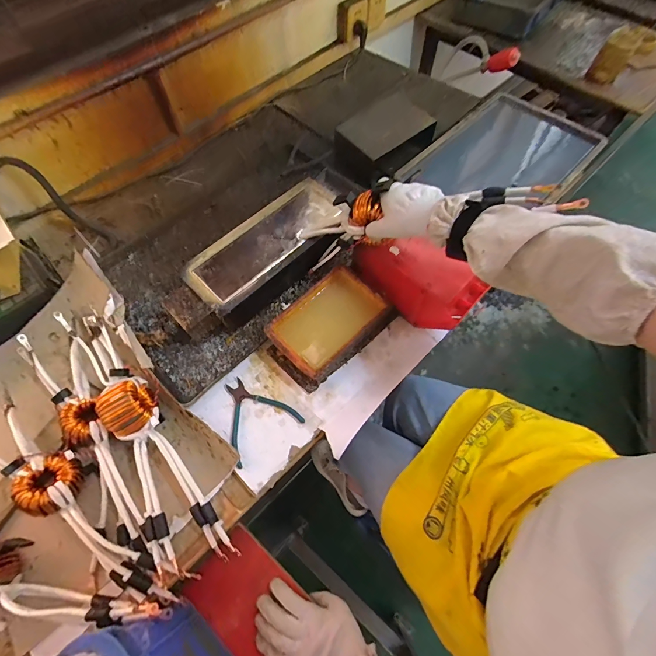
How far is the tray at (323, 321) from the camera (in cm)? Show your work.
Edges: (281, 367), (371, 288)
Physical size across the view: about 21.8 cm
Size in the image = sqrt((371 - 281)^2 + (367 - 288)^2) = 120 px
Focal length: about 330 px
Depth = focal length * physical size / size in the image = 330 * 21.8 / 120 = 60.0 cm
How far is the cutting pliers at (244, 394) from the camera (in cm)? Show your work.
Edges: (231, 445), (300, 414)
Physical size across the view: about 13.2 cm
Size in the image = sqrt((300 - 231)^2 + (445 - 414)^2) = 76 px
Depth = focal length * physical size / size in the image = 330 * 13.2 / 76 = 57.3 cm
